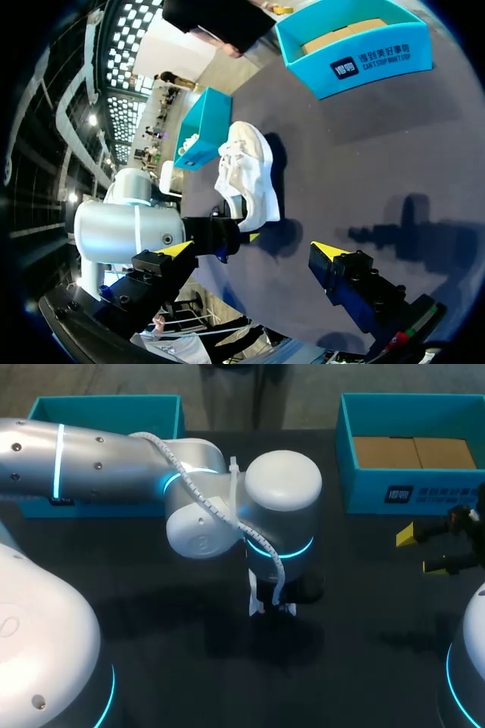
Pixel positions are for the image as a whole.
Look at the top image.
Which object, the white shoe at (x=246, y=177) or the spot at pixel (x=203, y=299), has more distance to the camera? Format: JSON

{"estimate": "spot at pixel (x=203, y=299)"}

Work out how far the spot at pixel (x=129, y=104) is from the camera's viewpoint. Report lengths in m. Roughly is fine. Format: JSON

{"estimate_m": 5.20}

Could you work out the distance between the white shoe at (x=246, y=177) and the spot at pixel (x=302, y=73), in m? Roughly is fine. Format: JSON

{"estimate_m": 0.27}

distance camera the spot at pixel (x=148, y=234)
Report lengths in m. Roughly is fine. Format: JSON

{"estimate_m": 0.18}

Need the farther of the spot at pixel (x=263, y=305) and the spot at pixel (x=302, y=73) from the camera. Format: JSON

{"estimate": "spot at pixel (x=263, y=305)"}

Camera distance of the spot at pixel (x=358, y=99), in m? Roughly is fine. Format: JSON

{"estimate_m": 0.27}

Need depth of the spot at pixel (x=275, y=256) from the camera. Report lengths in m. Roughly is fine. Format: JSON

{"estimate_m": 0.39}

